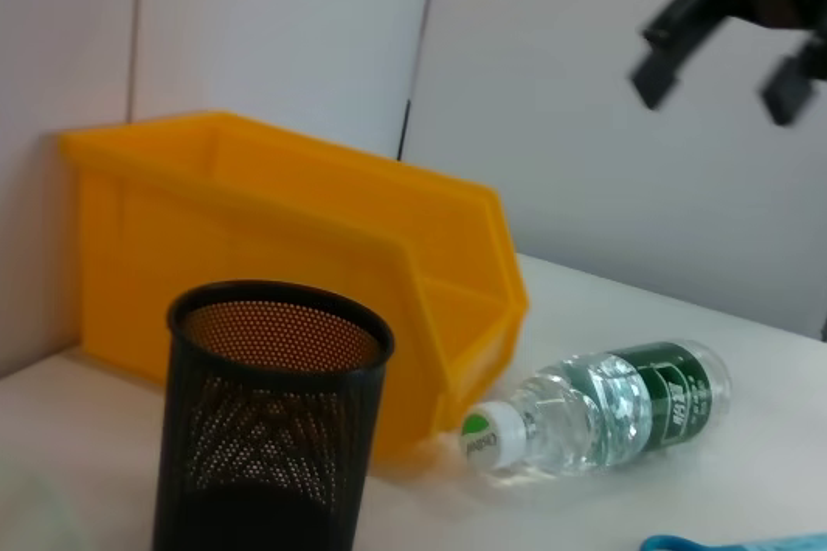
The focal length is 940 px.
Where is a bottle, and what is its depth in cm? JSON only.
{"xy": [588, 413], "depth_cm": 47.0}
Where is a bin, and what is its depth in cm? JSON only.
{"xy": [193, 200], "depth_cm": 44.1}
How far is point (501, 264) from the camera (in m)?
0.533
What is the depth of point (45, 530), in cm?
30.1
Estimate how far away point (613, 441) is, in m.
0.480
